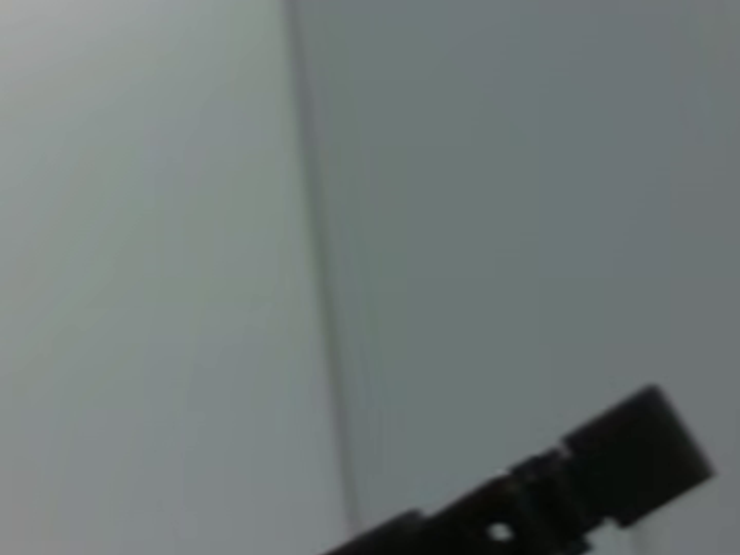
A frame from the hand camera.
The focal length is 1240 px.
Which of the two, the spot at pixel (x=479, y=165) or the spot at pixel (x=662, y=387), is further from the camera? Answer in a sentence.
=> The spot at pixel (x=479, y=165) is farther.
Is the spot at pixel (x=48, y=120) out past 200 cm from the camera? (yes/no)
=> no
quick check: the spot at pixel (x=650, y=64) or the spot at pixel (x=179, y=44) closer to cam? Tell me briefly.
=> The spot at pixel (x=650, y=64), by the look of it.
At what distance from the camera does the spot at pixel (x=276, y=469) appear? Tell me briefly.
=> Looks like 85.3 cm.
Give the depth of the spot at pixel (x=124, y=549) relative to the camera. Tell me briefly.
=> Maybe 79.7 cm.
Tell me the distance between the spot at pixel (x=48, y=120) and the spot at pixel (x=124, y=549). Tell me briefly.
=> Roughly 30.2 cm in a straight line.
